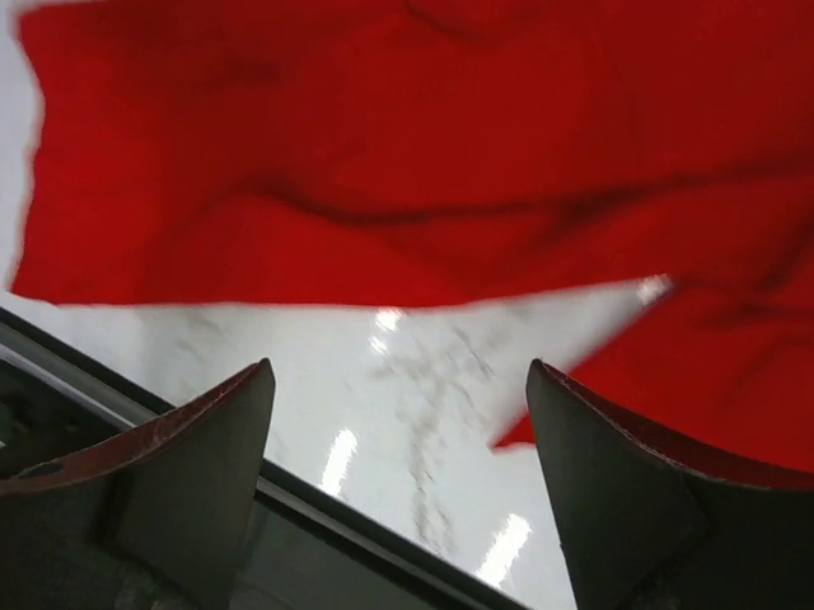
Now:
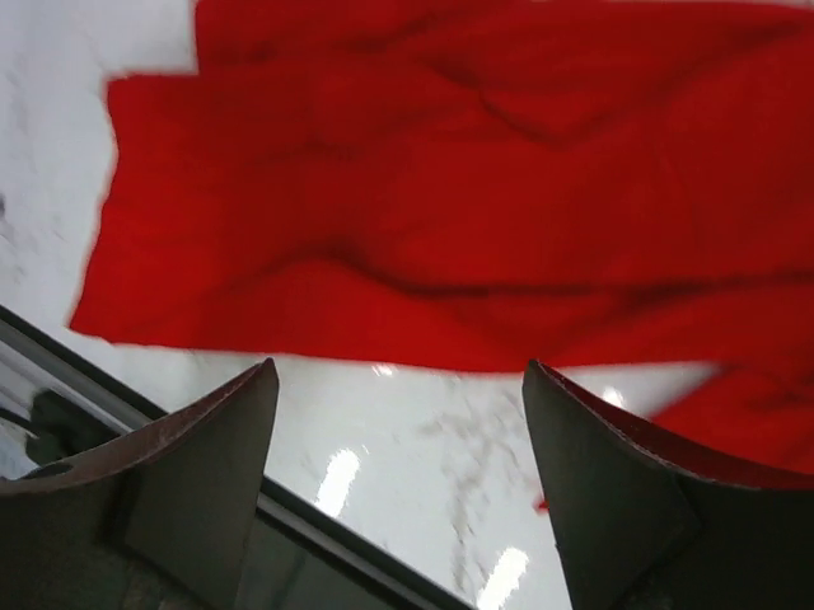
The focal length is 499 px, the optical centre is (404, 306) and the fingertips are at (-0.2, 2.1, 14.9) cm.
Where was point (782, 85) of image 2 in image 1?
out of view
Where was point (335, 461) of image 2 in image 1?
[286, 413]
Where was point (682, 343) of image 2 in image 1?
[630, 259]
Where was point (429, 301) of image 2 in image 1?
[367, 231]
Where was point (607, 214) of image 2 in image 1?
[543, 118]
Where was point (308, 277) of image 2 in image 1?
[244, 216]
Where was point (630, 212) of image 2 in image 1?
[567, 114]
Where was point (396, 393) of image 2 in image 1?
[343, 335]
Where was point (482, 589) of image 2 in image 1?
[449, 541]
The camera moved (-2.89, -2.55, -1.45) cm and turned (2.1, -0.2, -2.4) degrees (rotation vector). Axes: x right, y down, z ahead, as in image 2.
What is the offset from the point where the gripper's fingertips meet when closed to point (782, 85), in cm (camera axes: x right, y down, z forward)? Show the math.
Match in image 1: out of view, so can't triangulate
Depth ≈ 19.2 cm
Right of the camera ≈ 14.8 cm
Down from the camera ≈ -8.6 cm
Offset = (right, down, depth) - fingertips = (14.8, -8.6, 19.2) - (-0.2, 2.1, 14.9) = (15.0, -10.7, 4.3) cm
Would closing now pinch that exact spot? no
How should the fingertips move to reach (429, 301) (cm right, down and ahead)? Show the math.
Match in image 1: (367, 231)
Lens distortion: small
With the camera's turn undone = (367, 231) rotated by (-2.1, 0.2, 2.4) degrees = (372, 248)
Parallax in x = 372 - 429 = -57 px
Pixels from centre = 372 - 404 = -32 px
Depth = (focal length × move right - pixels from centre × move ahead) / parallax = (499 × (-2.89) - (-32) × (-1.45)) / (-57) = (-1442.11 - 46.4) / (-57) = -1488.51 / (-57) = 26.1 cm
Right of the camera = (x - centre x) × depth / focal length = (429 - 404) × 26.1 / 499 = 1.3 cm
Down from the camera = (y - centre y) × depth / focal length = (301 - 306) × 26.1 / 499 = -0.3 cm
Offset = (right, down, depth) - fingertips = (1.3, -0.3, 26.1) - (-0.2, 2.1, 14.9) = (1.5, -2.4, 11.2) cm
Would closing now pinch that exact spot? no
